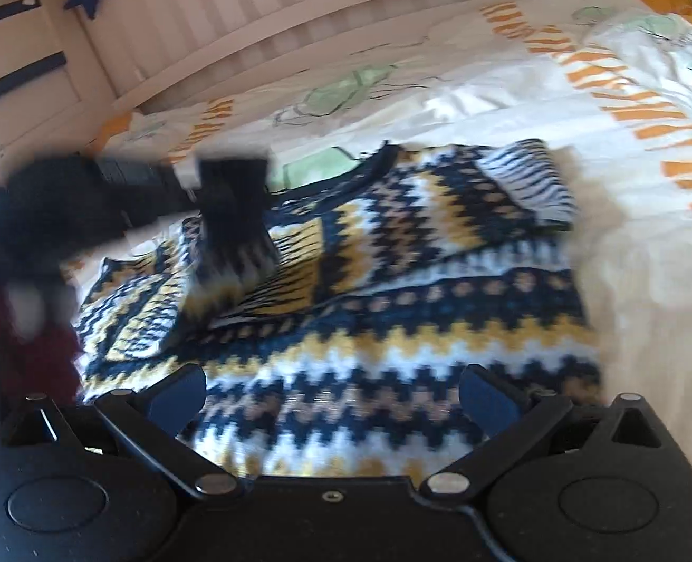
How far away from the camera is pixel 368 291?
24.3cm

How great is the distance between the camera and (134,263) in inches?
17.49

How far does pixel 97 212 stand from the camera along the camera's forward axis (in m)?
0.16

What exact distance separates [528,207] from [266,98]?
94.2cm

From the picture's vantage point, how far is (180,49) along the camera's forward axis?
3.644 ft

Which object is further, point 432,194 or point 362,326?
point 432,194

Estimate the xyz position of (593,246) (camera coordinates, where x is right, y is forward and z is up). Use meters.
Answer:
(0.150, 0.204, 0.020)

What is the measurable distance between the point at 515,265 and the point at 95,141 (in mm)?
1388

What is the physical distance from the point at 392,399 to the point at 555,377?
2.95 inches

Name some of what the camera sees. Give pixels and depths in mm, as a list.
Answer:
- white slatted bed board [277, 1]: 981 mm
- knitted sweater [383, 301]: 229 mm

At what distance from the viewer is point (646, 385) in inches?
5.21

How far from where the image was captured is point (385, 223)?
29.3 centimetres

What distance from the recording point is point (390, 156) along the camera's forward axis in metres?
0.38

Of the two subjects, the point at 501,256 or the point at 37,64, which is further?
the point at 37,64

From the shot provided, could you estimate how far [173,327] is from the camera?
0.907ft

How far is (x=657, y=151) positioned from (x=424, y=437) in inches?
12.00

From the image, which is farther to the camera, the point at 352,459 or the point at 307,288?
the point at 307,288

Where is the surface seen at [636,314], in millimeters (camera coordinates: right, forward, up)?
(148, 160, -17)
